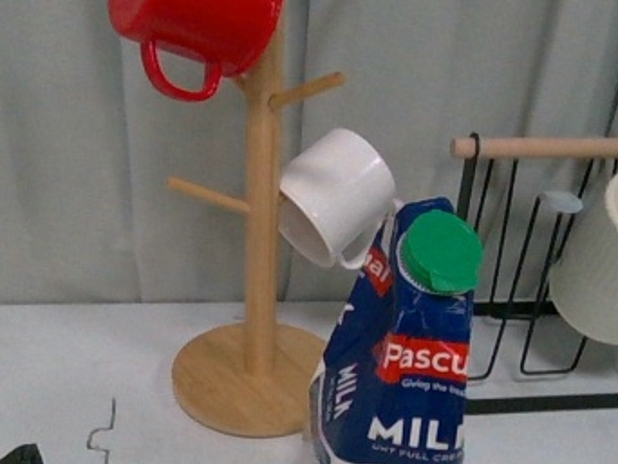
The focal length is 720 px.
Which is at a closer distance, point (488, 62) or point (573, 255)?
point (573, 255)

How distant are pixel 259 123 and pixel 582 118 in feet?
0.892

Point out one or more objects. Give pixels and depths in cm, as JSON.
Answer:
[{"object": "wooden mug tree", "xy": [257, 219], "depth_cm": 45.5}, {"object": "milk carton", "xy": [391, 419], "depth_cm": 28.6}, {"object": "small white mug", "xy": [333, 199], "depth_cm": 46.1}]

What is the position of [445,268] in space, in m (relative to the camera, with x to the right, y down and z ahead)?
(0.051, 0.014, 0.274)

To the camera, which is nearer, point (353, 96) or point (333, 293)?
point (353, 96)

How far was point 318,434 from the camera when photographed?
12.99 inches

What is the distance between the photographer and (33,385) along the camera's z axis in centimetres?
50.8

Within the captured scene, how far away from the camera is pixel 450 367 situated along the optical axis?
0.919ft

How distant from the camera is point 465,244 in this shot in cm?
28.1

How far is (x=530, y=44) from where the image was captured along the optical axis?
538mm

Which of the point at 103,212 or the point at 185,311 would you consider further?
the point at 185,311

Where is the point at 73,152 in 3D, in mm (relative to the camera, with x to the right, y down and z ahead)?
(-172, -58, 524)

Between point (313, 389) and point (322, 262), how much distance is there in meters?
0.141

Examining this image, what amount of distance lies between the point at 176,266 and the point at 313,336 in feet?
0.421

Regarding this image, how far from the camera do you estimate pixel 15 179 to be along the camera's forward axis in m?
0.526

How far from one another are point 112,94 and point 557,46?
0.311 meters

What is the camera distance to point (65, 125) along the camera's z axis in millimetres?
512

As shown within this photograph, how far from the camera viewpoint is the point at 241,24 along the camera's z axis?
371mm
